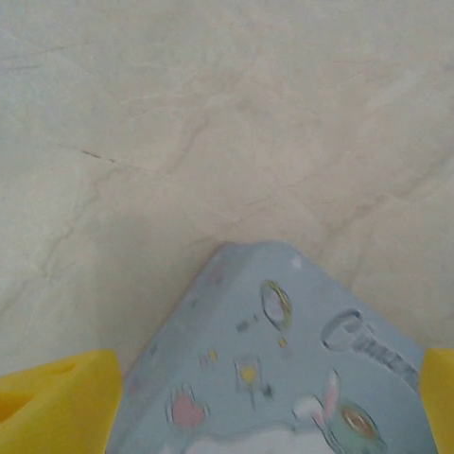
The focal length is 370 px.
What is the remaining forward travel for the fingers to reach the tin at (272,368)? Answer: The tin at (272,368): 1.9 inches.
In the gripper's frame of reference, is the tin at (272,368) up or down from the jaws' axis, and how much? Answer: Move 2.0 inches down.
